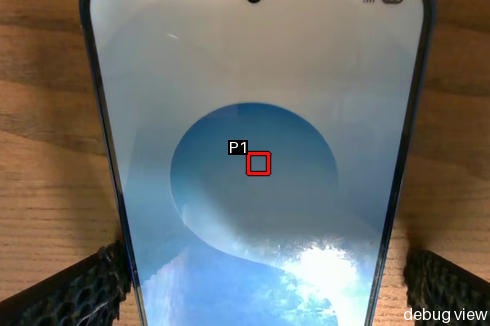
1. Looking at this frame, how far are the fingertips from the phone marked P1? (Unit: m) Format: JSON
{"result_m": 0.040}
